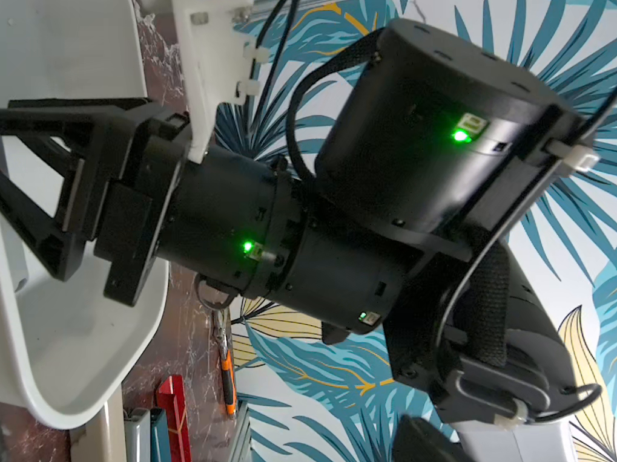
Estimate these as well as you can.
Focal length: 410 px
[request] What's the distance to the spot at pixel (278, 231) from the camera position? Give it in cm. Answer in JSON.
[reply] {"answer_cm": 17.4}
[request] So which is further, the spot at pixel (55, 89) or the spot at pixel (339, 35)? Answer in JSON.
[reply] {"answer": "spot at pixel (339, 35)"}
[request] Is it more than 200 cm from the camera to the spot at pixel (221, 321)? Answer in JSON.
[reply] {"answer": false}
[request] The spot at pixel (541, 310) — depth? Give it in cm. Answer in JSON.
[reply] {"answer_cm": 21.8}
